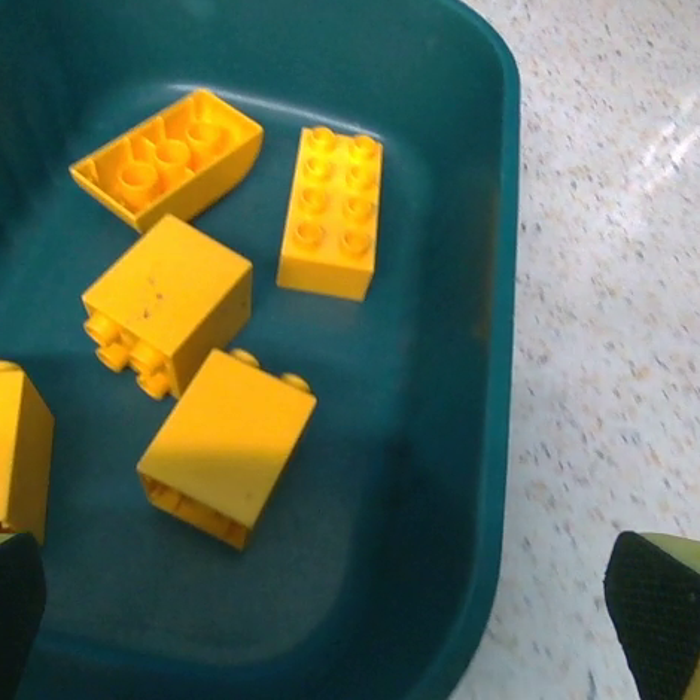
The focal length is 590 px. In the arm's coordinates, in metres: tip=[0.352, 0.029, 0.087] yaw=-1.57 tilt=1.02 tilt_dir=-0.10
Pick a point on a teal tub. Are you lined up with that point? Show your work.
Teal tub: pixel (492, 283)
Going straight down, the gripper lands at: (280, 620)
Offset right in the image: about 0.046 m
Offset up in the image: about 0.070 m
Image right, in the arm's axes = (cos(yaw), sin(yaw)) = (cos(-1.57), sin(-1.57)) = (0.001, -1.000)
Image up, in the arm's axes = (-sin(yaw), cos(yaw)) = (1.000, 0.001)
Move = offset right * image right + offset up * image up = 0.046 * (0.001, -1.000) + 0.070 * (1.000, 0.001) = (0.070, -0.046) m
Goal = tip + move = (0.352, 0.029) + (0.070, -0.046) = (0.422, -0.017) m
Length of the move = sqrt(0.070^2 + (-0.046)^2) = 0.084 m
Lined up (within 0.02 m)? 0.084 >= 0.02, so no
